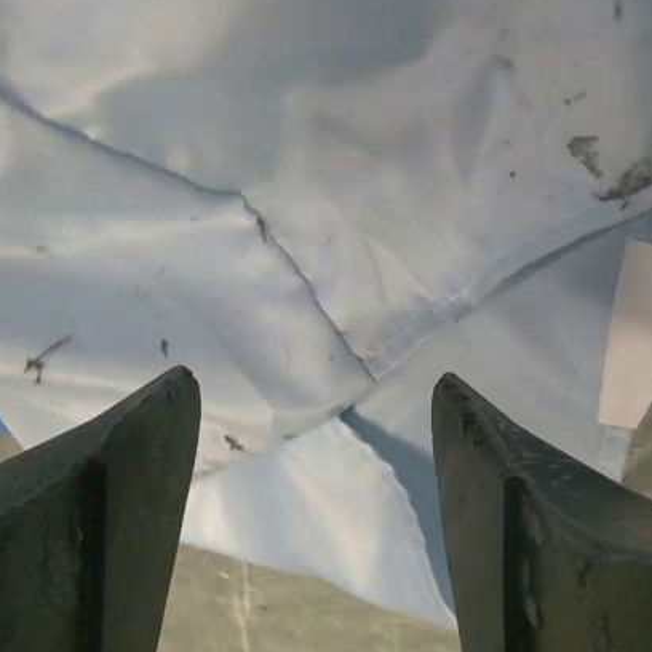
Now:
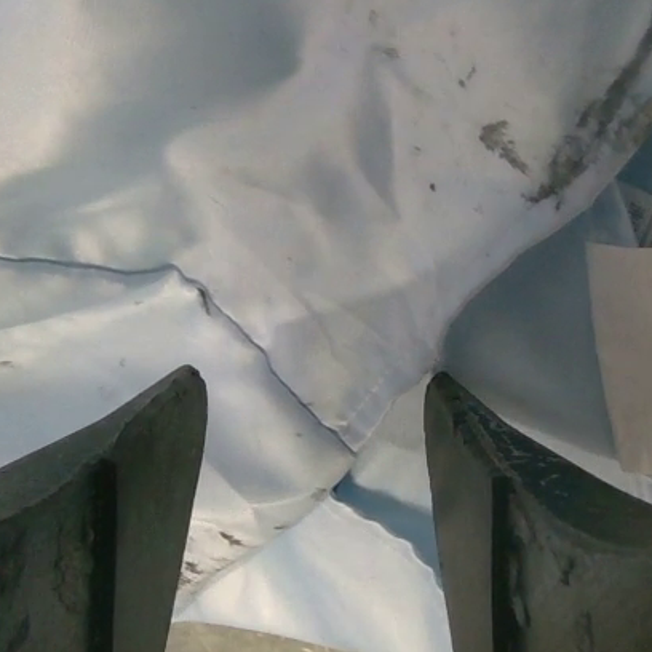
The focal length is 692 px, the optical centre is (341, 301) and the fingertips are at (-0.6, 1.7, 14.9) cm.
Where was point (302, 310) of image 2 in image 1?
[360, 252]
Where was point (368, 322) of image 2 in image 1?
[415, 272]
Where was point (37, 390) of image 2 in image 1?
[64, 280]
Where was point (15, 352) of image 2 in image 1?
[55, 239]
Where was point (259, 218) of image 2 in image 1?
[342, 169]
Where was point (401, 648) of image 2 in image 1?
[356, 568]
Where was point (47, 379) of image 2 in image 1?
[77, 271]
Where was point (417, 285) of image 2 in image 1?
[470, 249]
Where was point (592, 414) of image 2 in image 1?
[590, 363]
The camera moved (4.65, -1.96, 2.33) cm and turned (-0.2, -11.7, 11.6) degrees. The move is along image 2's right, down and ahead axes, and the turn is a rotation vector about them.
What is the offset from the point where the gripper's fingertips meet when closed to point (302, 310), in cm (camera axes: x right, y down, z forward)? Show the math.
Same point in image 1: (360, 252)
Lens distortion: small
Without the rotation = (360, 252) rotated by (0.2, 11.7, -11.6) degrees = (492, 231)
Disparity in x = 492 - 302 = 190 px
Pixels from centre = 492 - 341 = 151 px
Depth = (focal length * move right - pixels from centre * move ahead) / disparity = (692 * 4.65 - 151 * 2.33) / 190 = (3217.8 - 351.83) / 190 = 2865.97 / 190 = 15.1 cm
Right of the camera = (x - centre x) * depth / focal length = (302 - 341) * 15.1 / 692 = -0.9 cm
Down from the camera = (y - centre y) * depth / focal length = (310 - 301) * 15.1 / 692 = 0.2 cm
Offset = (right, down, depth) - fingertips = (-0.9, 0.2, 15.1) - (-0.6, 1.7, 14.9) = (-0.3, -1.5, 0.2) cm
Between the fingers? maybe
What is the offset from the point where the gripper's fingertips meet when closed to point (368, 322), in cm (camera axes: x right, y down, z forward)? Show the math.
Same point in image 1: (415, 272)
Lens distortion: small
Without the rotation = (415, 272) rotated by (0.2, 11.7, -11.6) degrees = (554, 239)
Disparity in x = 554 - 368 = 186 px
Pixels from centre = 554 - 341 = 213 px
Depth = (focal length * move right - pixels from centre * move ahead) / disparity = (692 * 4.65 - 213 * 2.33) / 186 = (3217.8 - 496.29) / 186 = 2721.51 / 186 = 14.6 cm
Right of the camera = (x - centre x) * depth / focal length = (368 - 341) * 14.6 / 692 = 0.6 cm
Down from the camera = (y - centre y) * depth / focal length = (322 - 301) * 14.6 / 692 = 0.4 cm
Offset = (right, down, depth) - fingertips = (0.6, 0.4, 14.6) - (-0.6, 1.7, 14.9) = (1.2, -1.3, -0.3) cm
Between the fingers? maybe
